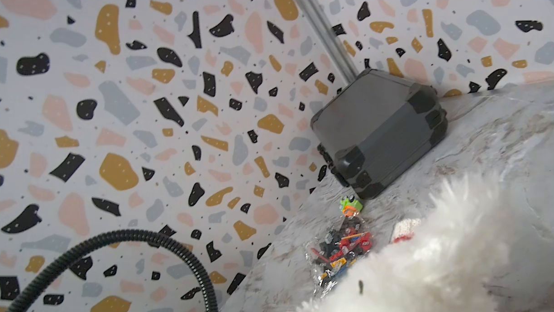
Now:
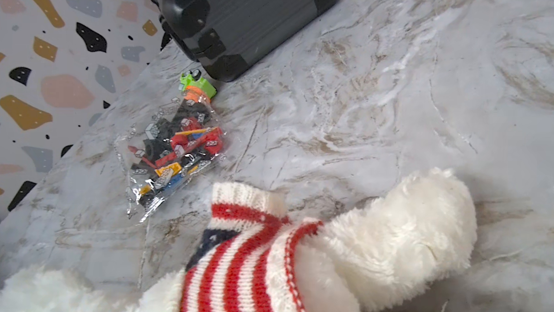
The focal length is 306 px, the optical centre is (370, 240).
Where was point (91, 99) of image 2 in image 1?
[277, 217]
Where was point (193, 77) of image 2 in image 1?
[349, 200]
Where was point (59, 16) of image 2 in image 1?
[268, 171]
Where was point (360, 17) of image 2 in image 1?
[464, 146]
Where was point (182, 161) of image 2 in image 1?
[347, 257]
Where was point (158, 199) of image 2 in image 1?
[332, 283]
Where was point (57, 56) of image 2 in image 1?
[264, 194]
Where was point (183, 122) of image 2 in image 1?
[346, 230]
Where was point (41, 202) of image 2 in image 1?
[251, 286]
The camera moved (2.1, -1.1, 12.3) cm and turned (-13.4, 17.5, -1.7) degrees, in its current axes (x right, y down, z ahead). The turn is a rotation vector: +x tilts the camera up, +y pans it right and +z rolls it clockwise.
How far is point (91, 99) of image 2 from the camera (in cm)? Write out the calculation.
Same point in image 1: (277, 217)
Lens distortion: small, but non-square pixels can throw off triangulation
Depth: about 53.2 cm
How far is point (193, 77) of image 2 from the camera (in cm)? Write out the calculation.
Same point in image 1: (349, 200)
Lens distortion: small, but non-square pixels can throw off triangulation
Depth: about 39.0 cm
